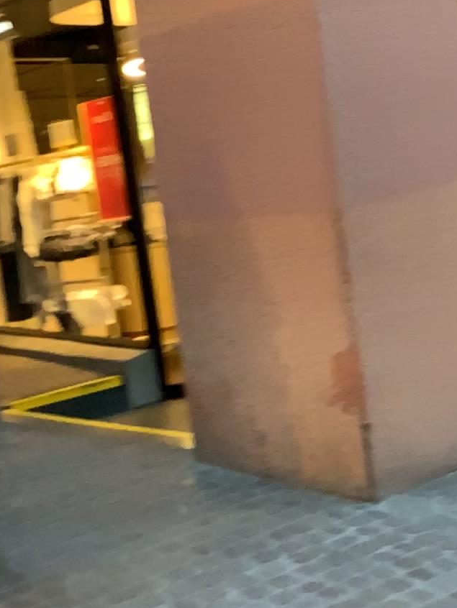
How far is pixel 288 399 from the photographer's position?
4281 millimetres

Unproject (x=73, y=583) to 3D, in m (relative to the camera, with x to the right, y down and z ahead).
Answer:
(-0.49, 0.88, 3.63)

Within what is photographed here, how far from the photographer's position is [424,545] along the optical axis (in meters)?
3.67

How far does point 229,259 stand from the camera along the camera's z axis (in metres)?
4.42

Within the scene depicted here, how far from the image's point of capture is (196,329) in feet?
15.1

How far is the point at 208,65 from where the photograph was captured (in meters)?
4.33

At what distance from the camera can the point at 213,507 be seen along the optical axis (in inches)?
167

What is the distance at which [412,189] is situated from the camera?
4.52 metres

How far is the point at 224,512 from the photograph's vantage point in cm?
417

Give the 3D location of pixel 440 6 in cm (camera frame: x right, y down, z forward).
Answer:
(84, -119, 463)

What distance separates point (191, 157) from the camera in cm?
447
